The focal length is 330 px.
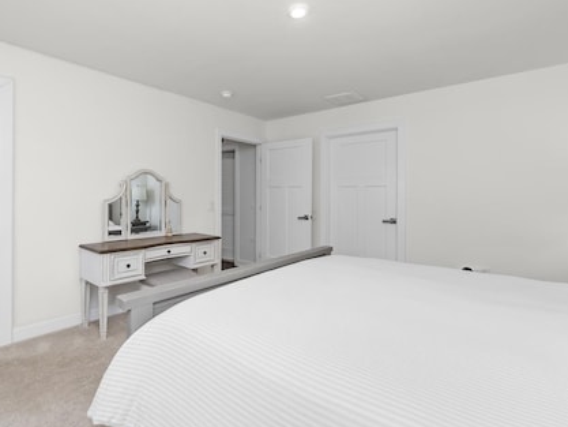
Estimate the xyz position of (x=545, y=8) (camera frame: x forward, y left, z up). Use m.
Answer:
(2.23, -1.53, 1.22)

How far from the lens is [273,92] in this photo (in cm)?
359

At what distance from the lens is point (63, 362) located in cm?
210

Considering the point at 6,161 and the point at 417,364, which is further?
the point at 6,161

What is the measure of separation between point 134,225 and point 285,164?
88.4 inches

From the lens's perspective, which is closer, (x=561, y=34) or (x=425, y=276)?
(x=425, y=276)

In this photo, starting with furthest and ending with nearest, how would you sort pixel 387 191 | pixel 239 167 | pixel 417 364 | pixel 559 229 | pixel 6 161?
pixel 239 167 → pixel 387 191 → pixel 559 229 → pixel 6 161 → pixel 417 364

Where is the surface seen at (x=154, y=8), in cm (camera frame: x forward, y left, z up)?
(194, 81, 125)

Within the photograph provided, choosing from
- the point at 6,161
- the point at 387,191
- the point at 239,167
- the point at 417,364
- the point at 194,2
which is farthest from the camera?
the point at 239,167

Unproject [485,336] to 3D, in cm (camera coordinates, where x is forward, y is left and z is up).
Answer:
(125, -67, -42)

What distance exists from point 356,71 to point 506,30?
1.06m

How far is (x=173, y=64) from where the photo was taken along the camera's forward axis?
9.09ft

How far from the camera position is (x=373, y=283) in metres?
1.87

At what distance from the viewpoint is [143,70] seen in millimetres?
2861

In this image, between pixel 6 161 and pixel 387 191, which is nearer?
pixel 6 161

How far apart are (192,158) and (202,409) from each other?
125 inches

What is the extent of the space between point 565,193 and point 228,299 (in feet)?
10.4

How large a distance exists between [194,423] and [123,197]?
8.35 feet

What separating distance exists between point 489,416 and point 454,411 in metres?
0.07

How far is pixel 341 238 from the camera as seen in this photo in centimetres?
440

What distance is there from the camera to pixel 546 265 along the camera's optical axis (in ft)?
10.7

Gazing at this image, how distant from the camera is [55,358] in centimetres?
214

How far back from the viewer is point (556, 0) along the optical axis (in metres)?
2.15
